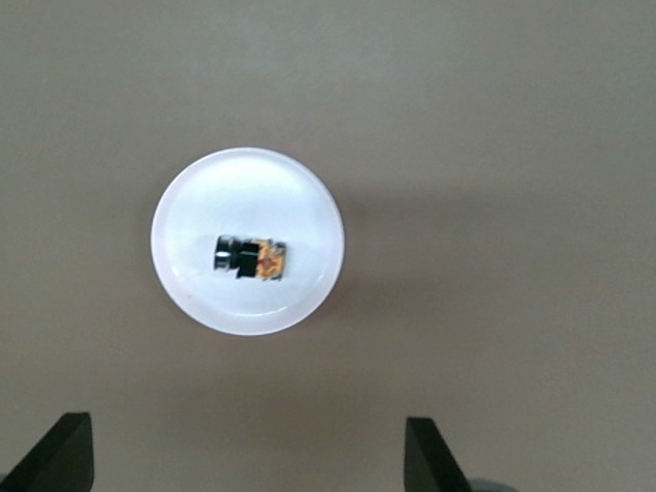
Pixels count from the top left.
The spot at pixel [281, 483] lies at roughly 58.9cm from the camera.
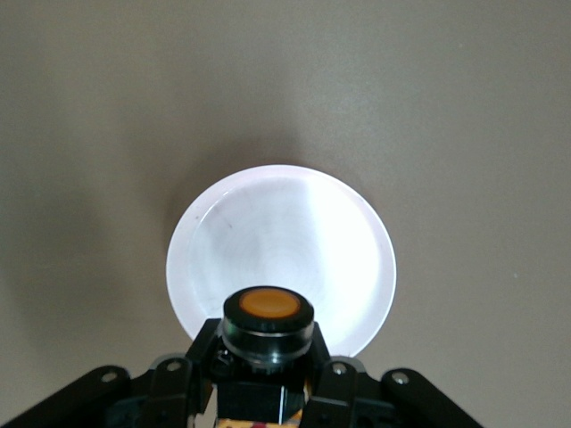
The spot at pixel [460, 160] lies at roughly 27.1cm from the camera.
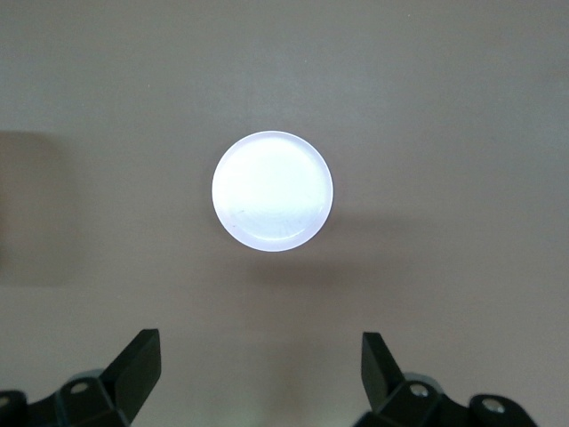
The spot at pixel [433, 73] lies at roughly 50.4cm from the camera.
